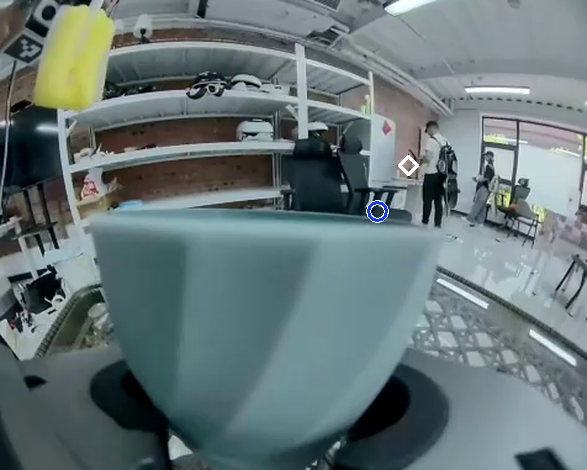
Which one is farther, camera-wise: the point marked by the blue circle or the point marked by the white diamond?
point marked by the white diamond
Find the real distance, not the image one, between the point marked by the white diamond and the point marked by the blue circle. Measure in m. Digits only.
2.32
